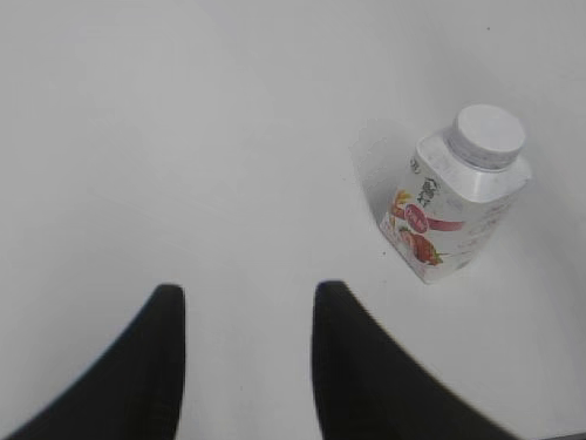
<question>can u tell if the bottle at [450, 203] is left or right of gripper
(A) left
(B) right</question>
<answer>(B)</answer>
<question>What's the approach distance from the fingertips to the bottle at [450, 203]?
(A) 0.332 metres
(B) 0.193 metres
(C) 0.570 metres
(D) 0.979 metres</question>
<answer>(B)</answer>
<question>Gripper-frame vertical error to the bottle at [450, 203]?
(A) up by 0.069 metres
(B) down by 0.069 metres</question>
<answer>(B)</answer>
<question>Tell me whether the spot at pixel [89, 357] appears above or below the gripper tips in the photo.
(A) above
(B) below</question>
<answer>(B)</answer>
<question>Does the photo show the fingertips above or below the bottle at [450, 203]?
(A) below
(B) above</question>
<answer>(A)</answer>
